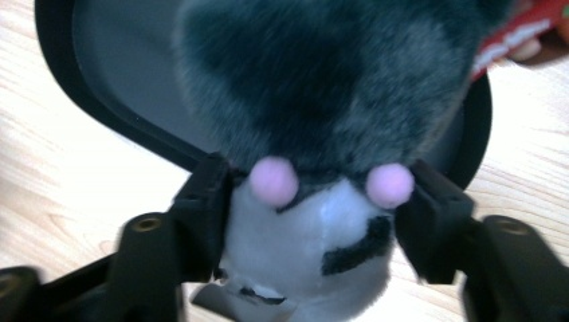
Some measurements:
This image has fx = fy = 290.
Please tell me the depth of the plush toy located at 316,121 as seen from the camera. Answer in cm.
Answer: 8.9
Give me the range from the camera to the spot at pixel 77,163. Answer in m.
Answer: 0.221
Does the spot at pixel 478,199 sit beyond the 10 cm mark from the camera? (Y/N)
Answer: Y
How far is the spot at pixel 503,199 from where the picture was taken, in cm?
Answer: 19.6
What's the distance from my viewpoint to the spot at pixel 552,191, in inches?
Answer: 7.6
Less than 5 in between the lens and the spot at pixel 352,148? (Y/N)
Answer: Y
